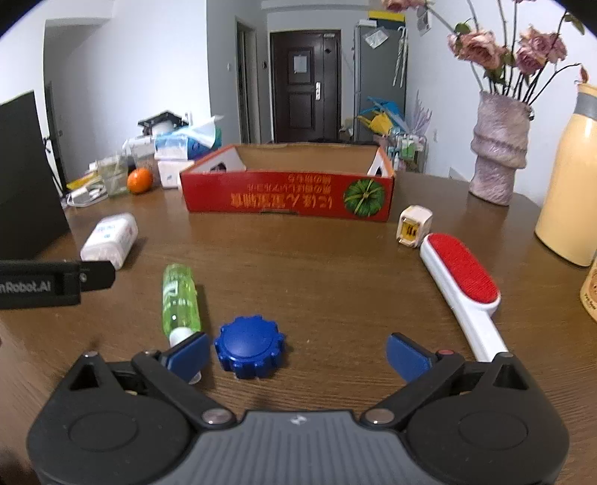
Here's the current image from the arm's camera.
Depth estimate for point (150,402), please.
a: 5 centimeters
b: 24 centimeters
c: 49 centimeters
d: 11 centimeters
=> a
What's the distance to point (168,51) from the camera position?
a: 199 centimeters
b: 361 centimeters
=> a
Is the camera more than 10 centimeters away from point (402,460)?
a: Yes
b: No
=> b
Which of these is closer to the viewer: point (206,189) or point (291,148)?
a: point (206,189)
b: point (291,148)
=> a
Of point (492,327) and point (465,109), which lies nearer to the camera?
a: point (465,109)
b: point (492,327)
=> b
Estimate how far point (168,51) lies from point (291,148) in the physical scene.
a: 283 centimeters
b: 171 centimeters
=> a
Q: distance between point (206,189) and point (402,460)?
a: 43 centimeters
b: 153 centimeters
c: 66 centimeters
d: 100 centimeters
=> a
